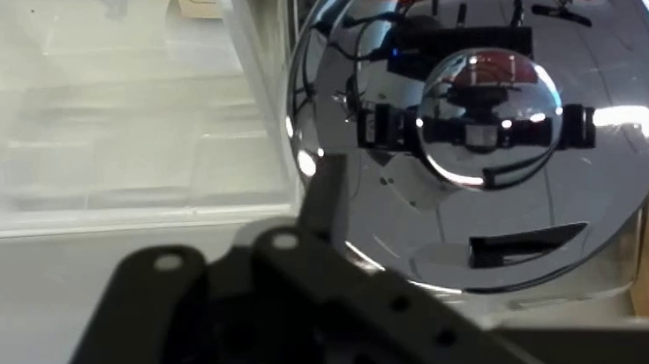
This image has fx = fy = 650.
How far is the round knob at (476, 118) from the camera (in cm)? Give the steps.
True size ≈ 4.6 cm
Opposite edges: (417, 118), (562, 118)
Apparent size = 562 - 417 = 145 px
Depth = focal length * true size / apparent size = 650 * 4.6 / 145 = 20.6 cm
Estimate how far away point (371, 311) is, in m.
0.089
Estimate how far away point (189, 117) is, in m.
0.436
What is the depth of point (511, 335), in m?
0.087
